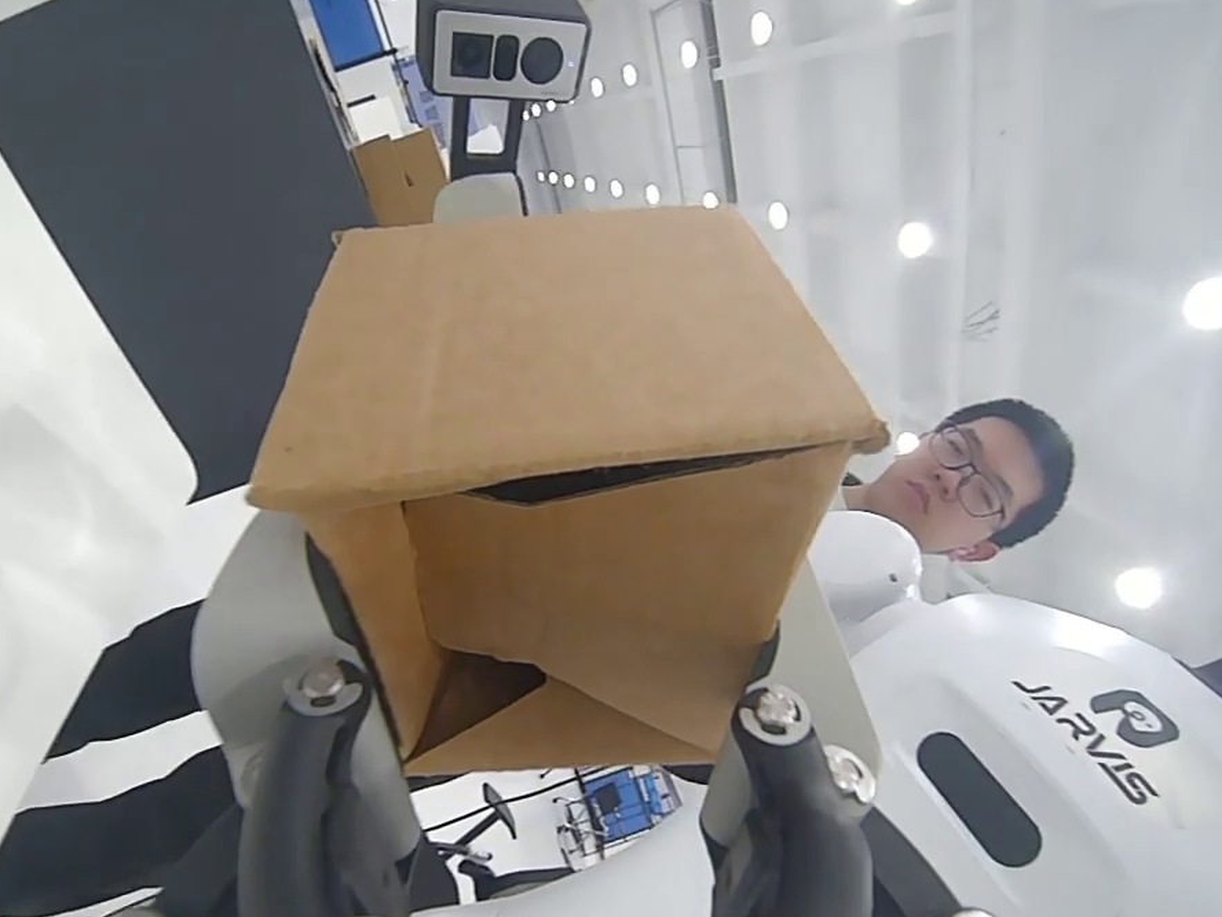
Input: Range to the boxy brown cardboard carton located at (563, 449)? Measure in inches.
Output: 3.2
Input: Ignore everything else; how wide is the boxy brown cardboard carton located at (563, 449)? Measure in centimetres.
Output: 7.7
